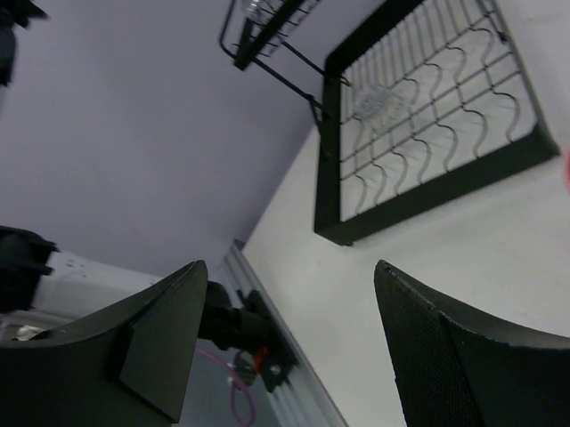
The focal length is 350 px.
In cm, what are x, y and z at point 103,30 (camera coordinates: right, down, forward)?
(-32.0, -32.0, 58.8)

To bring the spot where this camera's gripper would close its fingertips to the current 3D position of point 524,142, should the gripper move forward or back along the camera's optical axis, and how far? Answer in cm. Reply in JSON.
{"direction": "forward", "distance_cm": 15.6}

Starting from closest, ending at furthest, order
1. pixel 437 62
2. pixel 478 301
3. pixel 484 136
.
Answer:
pixel 478 301
pixel 484 136
pixel 437 62

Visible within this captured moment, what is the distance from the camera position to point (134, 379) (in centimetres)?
8.1

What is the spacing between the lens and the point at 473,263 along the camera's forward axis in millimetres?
362

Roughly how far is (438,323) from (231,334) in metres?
0.494

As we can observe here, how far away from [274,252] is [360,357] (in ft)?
0.995

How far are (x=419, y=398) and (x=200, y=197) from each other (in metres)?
0.714

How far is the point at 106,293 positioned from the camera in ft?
1.437

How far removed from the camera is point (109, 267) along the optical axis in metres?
0.461

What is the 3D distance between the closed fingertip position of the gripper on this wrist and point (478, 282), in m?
0.279

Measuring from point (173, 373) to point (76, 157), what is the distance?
26.24 inches

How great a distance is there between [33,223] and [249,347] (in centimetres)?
47.6

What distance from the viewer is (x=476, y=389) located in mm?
66

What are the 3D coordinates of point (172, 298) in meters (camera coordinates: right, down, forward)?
(-0.037, 0.024, 0.107)

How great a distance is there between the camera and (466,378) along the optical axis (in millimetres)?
71

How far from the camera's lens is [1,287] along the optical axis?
0.375 meters

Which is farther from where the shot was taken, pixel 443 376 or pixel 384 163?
pixel 384 163

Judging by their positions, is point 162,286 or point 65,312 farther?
point 65,312

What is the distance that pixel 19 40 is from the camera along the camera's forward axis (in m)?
0.549

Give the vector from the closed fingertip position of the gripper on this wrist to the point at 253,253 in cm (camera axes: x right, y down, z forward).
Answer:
(-8.2, 5.6, 60.8)

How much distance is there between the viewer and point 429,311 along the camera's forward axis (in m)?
0.089

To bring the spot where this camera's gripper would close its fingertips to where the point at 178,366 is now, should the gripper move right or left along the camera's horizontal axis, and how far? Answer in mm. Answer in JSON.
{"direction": "left", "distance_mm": 35}

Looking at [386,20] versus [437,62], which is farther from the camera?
[386,20]

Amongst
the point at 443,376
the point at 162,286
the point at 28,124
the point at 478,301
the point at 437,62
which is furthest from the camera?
the point at 28,124

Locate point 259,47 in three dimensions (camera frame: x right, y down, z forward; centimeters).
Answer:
(-4.2, -22.1, 44.9)

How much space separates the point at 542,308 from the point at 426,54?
41.7 cm
